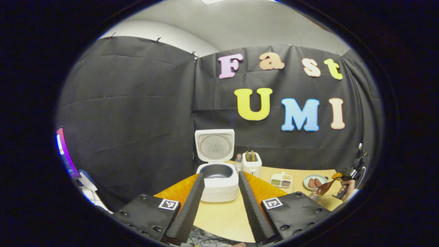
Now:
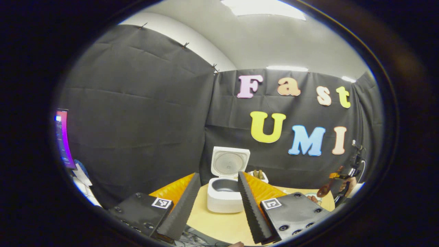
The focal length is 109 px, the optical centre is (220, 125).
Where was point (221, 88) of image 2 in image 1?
[202, 73]
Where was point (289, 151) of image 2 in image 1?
[282, 127]
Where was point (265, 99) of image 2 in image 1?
[248, 75]
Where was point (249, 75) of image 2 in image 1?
[228, 55]
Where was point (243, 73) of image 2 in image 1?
[222, 54]
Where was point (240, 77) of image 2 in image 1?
[219, 59]
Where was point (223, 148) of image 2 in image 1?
[205, 131]
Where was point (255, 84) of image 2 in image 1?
[235, 63]
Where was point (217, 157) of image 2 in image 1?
[201, 141]
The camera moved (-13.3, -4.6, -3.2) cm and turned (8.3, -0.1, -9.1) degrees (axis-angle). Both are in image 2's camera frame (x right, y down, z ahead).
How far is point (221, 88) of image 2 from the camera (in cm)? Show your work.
Same point in image 1: (202, 73)
Lens distortion: too large to triangulate
Estimated depth ~ 138.6 cm
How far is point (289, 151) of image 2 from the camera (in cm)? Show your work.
Same point in image 1: (282, 127)
Lens distortion: too large to triangulate
Estimated depth ~ 87.6 cm
